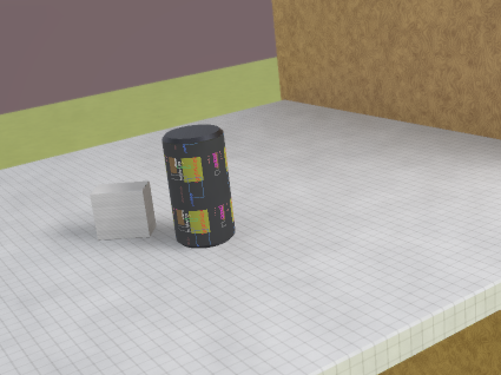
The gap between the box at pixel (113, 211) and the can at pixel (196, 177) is 0.034 metres.
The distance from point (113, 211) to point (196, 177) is 0.125 metres.
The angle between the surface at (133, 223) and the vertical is 0°.
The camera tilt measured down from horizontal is 19°.
